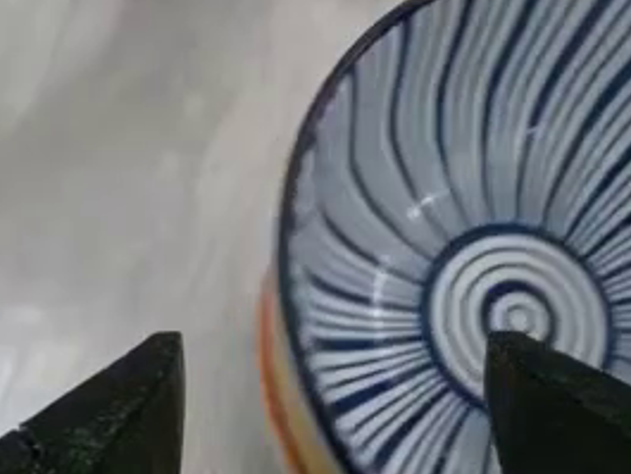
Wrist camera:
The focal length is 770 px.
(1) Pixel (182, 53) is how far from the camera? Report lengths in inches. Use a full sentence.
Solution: The distance between the lens and pixel (182, 53) is 10.3 in.
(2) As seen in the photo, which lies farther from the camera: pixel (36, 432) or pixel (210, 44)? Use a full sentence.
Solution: Of pixel (36, 432) and pixel (210, 44), the more distant from the viewpoint is pixel (210, 44).
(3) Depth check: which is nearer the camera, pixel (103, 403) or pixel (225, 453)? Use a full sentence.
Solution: In this photo, of pixel (103, 403) and pixel (225, 453), the one closer to the camera is pixel (103, 403).
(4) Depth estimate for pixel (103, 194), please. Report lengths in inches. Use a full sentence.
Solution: The distance between the lens and pixel (103, 194) is 9.4 in.
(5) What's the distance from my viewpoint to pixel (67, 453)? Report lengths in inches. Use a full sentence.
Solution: Pixel (67, 453) is at a depth of 2.7 in.
